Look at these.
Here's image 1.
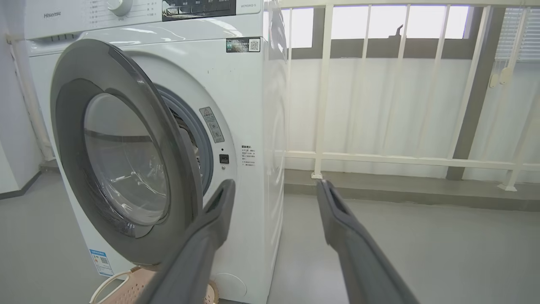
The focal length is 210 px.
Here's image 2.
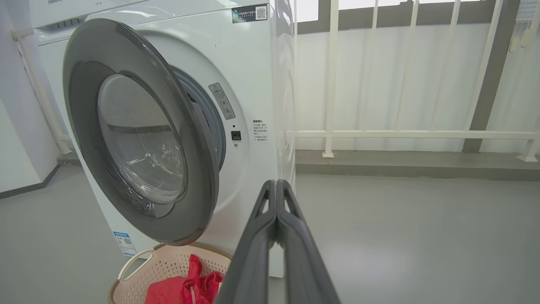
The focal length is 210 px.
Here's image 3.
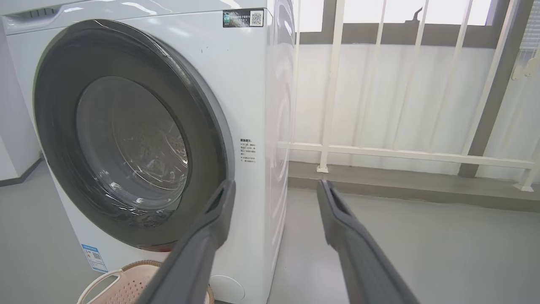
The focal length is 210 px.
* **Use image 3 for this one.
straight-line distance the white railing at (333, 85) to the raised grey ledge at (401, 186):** 26.9 inches
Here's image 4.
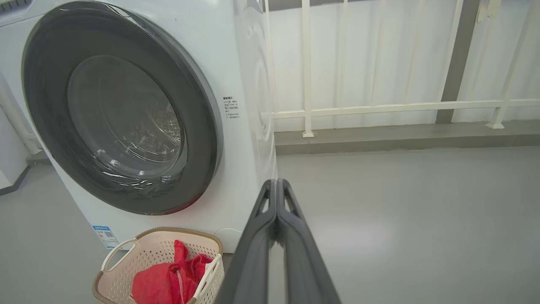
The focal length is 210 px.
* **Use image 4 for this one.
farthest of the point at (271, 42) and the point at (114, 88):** the point at (271, 42)
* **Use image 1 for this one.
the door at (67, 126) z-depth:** 18.9 inches
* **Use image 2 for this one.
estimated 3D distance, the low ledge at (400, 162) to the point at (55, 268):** 65.8 inches
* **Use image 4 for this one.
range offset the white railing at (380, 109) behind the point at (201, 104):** 33.2 inches
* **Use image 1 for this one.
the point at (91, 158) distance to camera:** 20.8 inches
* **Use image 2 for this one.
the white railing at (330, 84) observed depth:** 45.2 inches
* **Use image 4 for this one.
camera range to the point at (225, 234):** 23.0 inches
